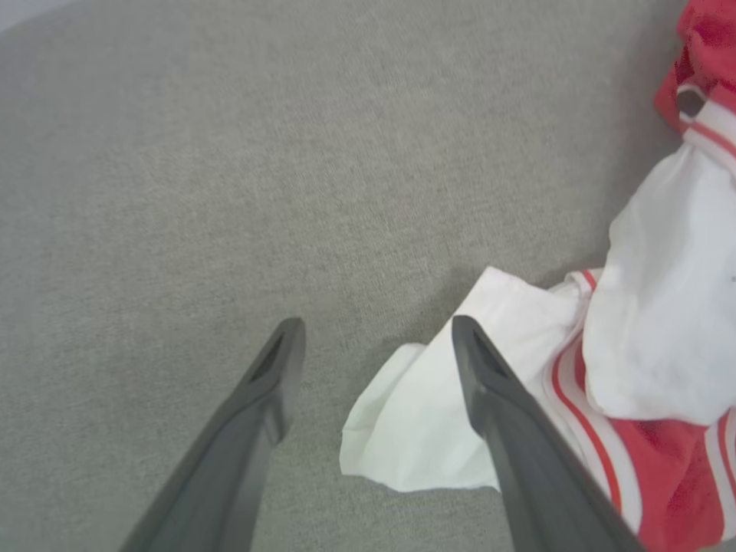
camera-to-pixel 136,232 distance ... 21.7 cm
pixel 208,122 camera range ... 22.4 cm
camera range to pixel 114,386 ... 20.0 cm
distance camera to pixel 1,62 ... 26.8 cm
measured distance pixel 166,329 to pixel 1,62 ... 25.9 cm
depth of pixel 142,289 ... 20.9 cm
